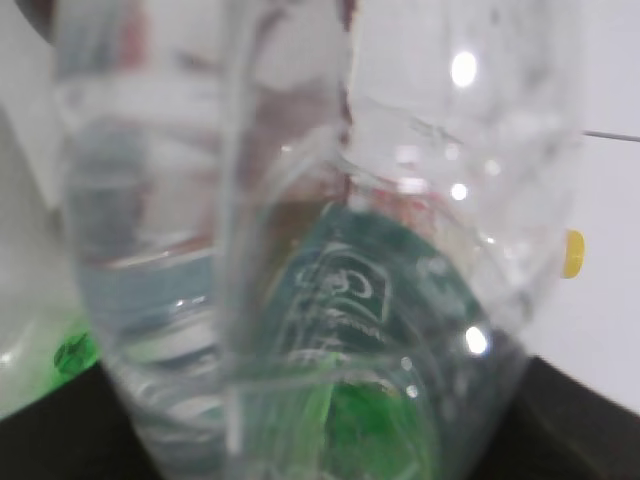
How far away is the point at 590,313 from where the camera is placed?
1.080 ft

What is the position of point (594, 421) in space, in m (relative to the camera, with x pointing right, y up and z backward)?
(0.037, -0.027, -0.068)

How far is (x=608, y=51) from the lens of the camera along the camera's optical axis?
33.9cm

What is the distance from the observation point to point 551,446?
6.1 cm

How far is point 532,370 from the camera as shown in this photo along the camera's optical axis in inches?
3.27

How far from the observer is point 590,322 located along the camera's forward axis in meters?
0.329

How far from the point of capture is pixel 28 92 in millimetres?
157

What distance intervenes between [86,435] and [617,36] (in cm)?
39.2

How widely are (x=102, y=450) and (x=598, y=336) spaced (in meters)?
0.343

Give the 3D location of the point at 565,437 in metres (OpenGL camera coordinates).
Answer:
(0.031, -0.027, -0.063)

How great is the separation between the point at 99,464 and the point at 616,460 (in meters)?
0.060

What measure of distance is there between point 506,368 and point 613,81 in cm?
32.8

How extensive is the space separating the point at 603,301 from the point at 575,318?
2.2cm

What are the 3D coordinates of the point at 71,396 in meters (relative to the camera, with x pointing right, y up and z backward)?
(-0.038, -0.026, -0.074)

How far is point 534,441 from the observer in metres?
0.062

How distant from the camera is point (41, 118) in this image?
0.539 ft

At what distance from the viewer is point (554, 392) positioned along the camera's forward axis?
0.249ft
